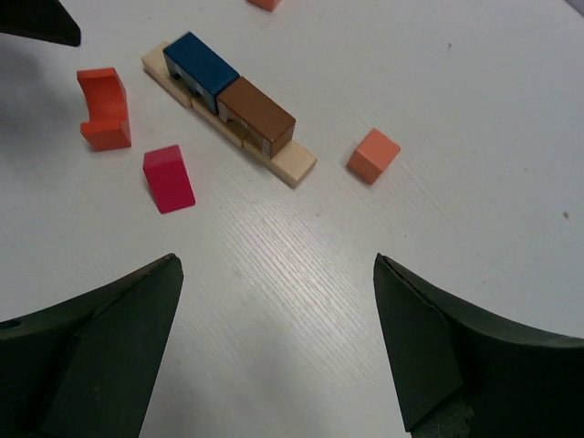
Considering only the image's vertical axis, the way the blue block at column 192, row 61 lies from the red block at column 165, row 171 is up.
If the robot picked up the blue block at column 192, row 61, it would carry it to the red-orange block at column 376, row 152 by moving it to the right in the frame.
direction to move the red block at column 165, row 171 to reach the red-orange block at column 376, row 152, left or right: right
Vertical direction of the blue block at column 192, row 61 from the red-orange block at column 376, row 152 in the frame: up
